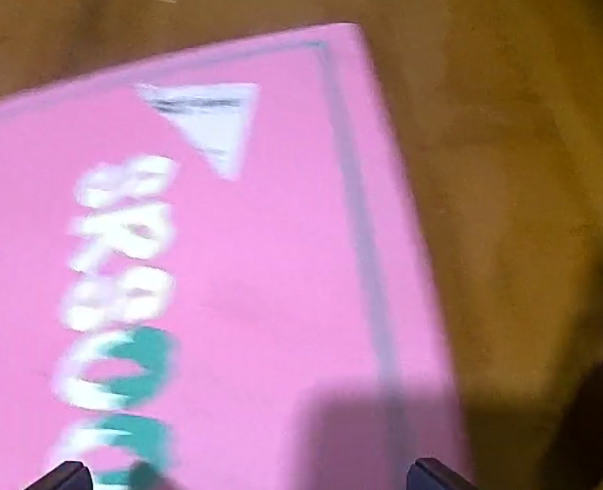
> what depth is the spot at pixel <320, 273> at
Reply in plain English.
Looks like 0.208 meters.
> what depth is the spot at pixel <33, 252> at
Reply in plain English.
Looks like 0.236 meters.
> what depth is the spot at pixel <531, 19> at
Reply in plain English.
Looks like 0.357 meters.
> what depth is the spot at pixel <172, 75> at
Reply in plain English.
Looks like 0.285 meters.
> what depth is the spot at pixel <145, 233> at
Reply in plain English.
Looks like 0.230 meters.
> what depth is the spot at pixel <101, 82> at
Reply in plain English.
Looks like 0.292 meters.
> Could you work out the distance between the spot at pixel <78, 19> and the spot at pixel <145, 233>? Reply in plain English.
Around 0.285 meters.
